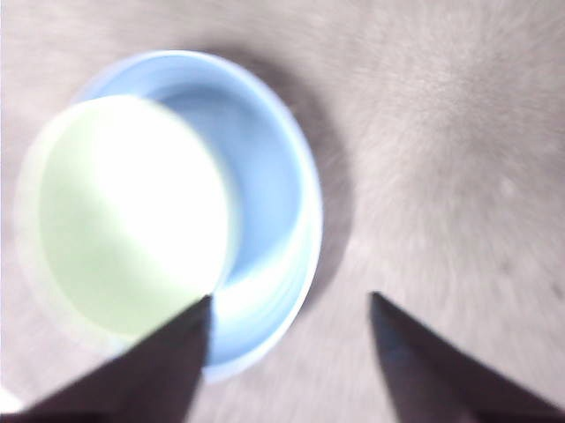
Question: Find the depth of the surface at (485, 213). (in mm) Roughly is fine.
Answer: 195 mm

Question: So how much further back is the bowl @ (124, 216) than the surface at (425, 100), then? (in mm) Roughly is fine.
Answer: 55 mm

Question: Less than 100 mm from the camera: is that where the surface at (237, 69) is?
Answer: no

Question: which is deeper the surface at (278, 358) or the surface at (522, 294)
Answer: the surface at (278, 358)

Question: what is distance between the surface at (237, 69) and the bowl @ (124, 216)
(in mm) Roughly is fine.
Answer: 117 mm

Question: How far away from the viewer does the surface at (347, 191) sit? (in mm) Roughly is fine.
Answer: 218 mm

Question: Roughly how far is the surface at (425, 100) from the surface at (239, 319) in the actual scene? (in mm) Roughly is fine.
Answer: 162 mm

